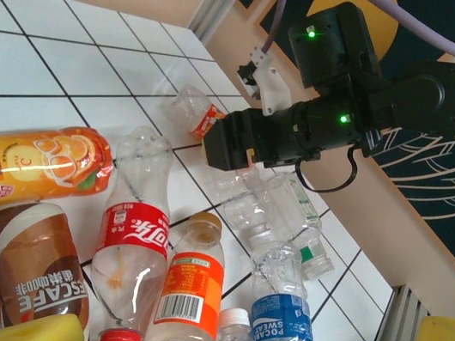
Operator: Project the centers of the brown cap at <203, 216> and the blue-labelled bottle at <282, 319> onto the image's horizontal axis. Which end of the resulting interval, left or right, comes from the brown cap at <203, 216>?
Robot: Left
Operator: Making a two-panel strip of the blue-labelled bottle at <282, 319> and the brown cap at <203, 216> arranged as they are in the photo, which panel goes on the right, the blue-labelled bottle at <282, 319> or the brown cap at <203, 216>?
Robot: The blue-labelled bottle
